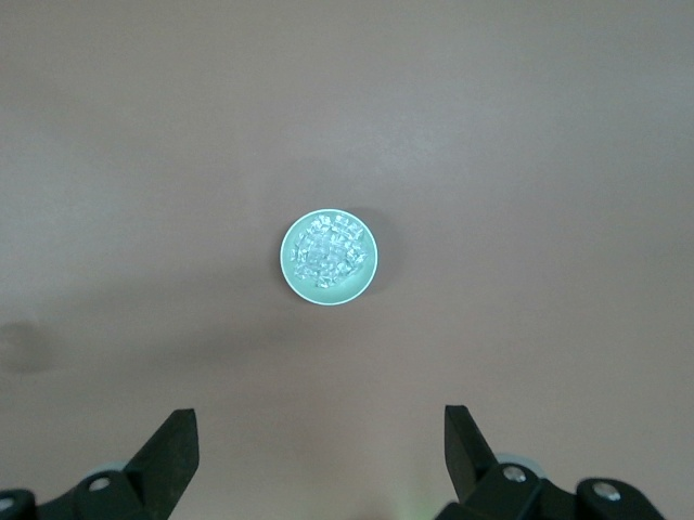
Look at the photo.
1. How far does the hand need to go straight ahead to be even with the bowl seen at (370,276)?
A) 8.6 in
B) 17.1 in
B
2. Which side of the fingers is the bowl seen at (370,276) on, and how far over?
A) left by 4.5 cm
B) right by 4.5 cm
B
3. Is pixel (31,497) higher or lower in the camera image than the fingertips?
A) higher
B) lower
B
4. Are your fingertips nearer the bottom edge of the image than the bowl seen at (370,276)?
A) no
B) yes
B
